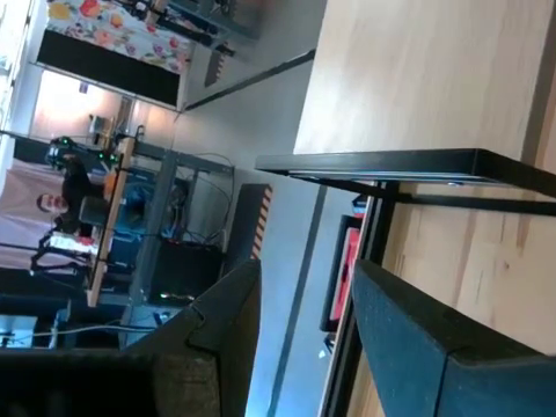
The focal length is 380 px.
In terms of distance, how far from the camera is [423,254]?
0.373 metres

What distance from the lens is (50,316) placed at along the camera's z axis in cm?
314.7

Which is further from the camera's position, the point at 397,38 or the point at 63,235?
the point at 63,235

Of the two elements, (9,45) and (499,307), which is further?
(9,45)

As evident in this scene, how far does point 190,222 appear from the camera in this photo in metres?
3.318

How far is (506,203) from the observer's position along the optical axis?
0.313 metres

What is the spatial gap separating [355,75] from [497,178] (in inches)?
6.23

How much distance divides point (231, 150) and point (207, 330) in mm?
3380

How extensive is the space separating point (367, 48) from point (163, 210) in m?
2.940

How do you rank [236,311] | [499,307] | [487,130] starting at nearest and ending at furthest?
[236,311]
[487,130]
[499,307]

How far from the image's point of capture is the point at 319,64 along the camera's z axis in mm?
329

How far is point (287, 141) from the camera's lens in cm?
251.3

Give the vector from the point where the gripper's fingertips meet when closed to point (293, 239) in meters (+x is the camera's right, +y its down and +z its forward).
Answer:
(0.081, 0.162, 2.107)

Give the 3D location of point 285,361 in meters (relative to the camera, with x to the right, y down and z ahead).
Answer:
(0.040, 0.841, 2.042)

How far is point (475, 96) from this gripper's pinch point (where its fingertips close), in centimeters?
14.4

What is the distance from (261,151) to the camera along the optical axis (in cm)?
284.2

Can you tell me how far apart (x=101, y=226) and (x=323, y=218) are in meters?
1.729

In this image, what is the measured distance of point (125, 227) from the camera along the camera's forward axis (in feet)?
9.725

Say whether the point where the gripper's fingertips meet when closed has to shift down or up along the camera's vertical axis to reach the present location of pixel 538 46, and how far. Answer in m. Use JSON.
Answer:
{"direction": "up", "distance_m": 0.093}

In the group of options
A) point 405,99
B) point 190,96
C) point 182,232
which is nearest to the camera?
point 405,99

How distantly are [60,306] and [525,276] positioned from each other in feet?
11.977

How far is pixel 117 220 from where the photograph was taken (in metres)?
2.901

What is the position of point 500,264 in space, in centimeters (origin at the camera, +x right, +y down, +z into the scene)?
(18.4, 4.6, 30.7)

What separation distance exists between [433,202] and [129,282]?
3007mm

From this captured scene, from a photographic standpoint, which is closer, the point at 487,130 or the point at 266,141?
the point at 487,130

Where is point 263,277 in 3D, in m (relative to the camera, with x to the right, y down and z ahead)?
(-0.095, 0.446, 2.426)

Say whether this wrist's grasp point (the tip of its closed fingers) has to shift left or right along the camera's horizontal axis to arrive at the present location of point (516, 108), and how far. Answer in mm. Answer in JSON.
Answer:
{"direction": "right", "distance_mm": 99}
